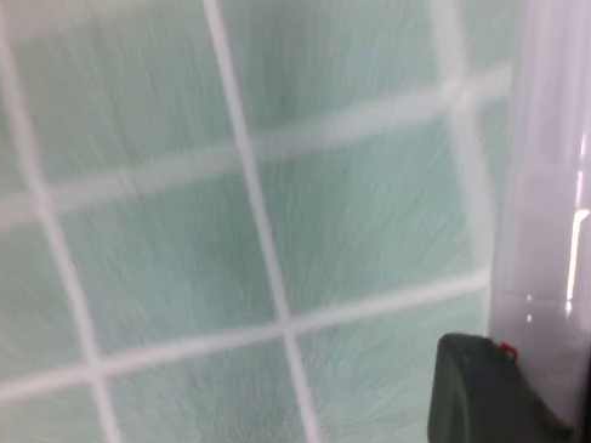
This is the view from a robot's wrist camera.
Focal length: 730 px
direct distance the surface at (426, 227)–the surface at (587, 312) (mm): 69
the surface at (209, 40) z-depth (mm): 176
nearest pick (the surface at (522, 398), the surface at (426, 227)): surface at (522, 398)
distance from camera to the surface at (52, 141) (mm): 181
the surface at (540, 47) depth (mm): 111
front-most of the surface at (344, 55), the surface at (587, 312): surface at (587, 312)
